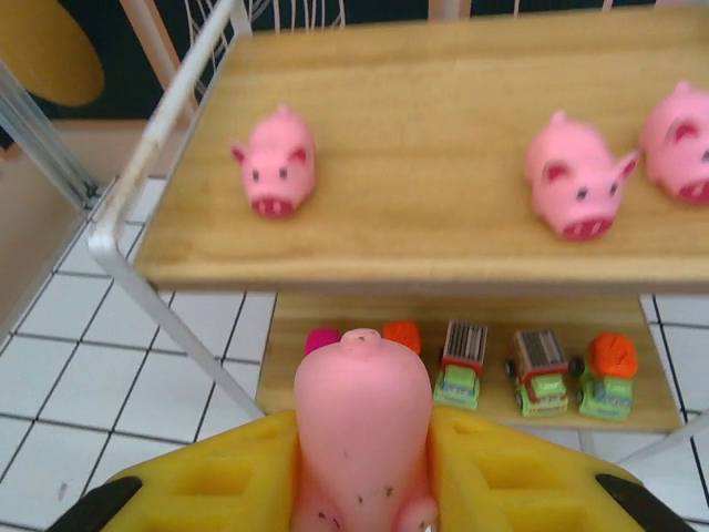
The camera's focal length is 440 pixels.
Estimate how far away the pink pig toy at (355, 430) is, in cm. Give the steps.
Real size ≈ 2.4 cm
Edges: (298, 430), (427, 430)
Size in the image = 427 − 298 = 129 px
Distance = focal length × real size / size in the image = 440 × 2.4 / 129 = 8.2 cm
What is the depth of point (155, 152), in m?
0.19
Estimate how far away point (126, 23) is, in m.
0.52
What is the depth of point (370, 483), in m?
0.08
